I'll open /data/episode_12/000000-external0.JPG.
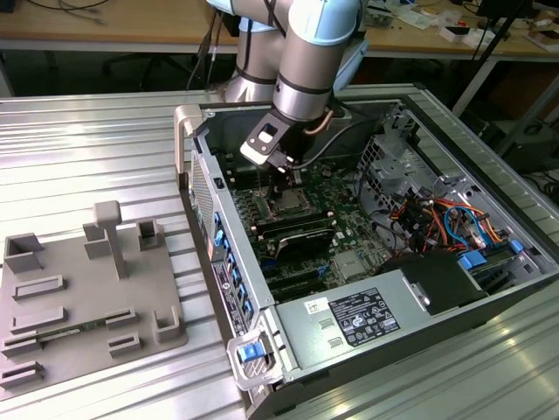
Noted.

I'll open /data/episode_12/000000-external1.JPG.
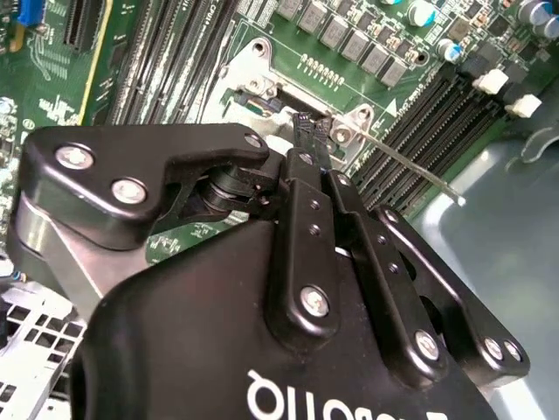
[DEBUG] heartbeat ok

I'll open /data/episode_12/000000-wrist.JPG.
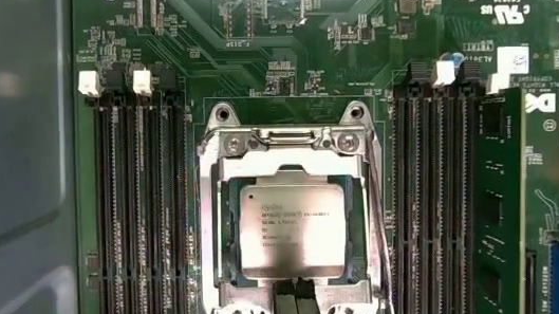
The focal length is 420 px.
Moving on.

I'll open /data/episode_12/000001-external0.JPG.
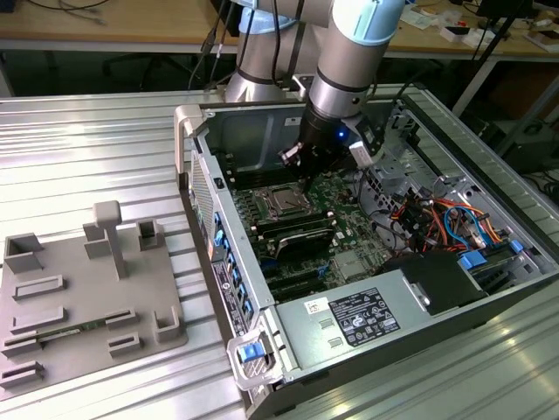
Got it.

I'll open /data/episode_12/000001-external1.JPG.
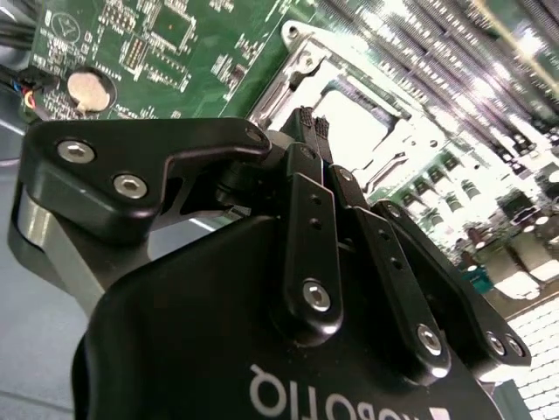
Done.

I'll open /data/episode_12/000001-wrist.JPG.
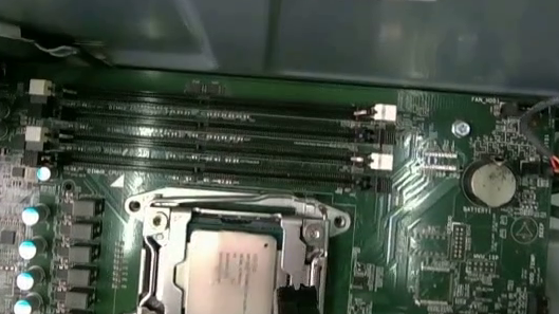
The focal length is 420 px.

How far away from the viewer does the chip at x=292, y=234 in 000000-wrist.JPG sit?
About 16.7 cm.

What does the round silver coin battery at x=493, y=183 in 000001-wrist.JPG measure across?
About 2.2 cm.

